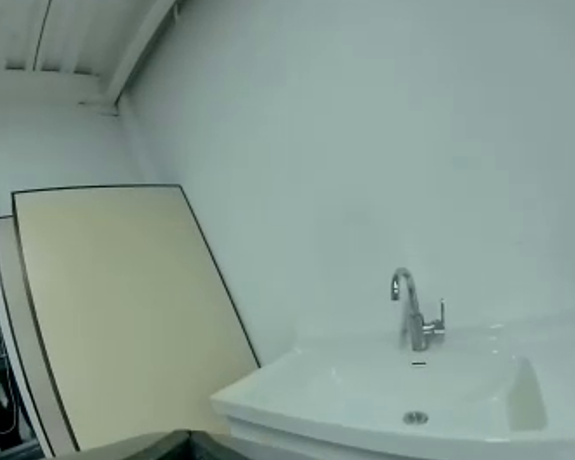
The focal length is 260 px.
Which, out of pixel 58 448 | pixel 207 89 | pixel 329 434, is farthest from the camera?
pixel 207 89

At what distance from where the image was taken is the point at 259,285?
121.8cm

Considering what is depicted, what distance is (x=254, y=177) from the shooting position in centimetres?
121.7

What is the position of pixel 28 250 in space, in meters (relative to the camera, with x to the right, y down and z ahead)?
(-0.961, 0.015, 0.694)

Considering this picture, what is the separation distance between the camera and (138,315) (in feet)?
2.929

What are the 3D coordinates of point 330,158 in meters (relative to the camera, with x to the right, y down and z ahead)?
(0.161, -0.259, 1.023)

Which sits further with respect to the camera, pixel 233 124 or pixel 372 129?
pixel 233 124

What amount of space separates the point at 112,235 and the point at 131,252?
0.120 meters

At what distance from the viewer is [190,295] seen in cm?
112.4

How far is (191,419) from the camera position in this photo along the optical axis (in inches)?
31.86

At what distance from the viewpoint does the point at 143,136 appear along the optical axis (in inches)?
66.87

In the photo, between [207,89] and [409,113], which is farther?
[207,89]

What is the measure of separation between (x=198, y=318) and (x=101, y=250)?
53.6 centimetres

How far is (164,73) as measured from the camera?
1.539m

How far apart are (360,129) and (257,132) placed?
0.445m

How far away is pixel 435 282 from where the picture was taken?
32.84 inches

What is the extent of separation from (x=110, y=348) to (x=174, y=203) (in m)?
0.857

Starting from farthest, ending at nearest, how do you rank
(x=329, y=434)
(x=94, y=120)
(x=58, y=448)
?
(x=94, y=120) > (x=58, y=448) > (x=329, y=434)

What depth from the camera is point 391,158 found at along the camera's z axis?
2.983 feet

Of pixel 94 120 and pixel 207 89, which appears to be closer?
pixel 207 89

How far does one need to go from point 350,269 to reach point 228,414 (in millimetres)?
651

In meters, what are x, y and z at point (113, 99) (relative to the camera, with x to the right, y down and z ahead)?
(-1.218, -1.090, 1.724)

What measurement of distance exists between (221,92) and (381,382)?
1383mm
